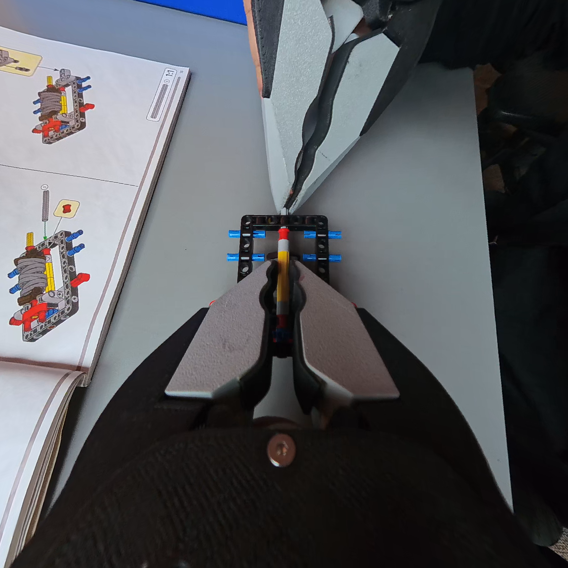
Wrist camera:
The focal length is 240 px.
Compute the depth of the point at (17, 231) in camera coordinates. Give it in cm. 16.0
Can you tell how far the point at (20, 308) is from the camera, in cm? 14.8
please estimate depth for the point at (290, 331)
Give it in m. 0.135
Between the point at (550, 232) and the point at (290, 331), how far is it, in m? 0.231
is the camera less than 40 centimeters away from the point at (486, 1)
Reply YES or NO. YES
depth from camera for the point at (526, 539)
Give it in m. 0.043
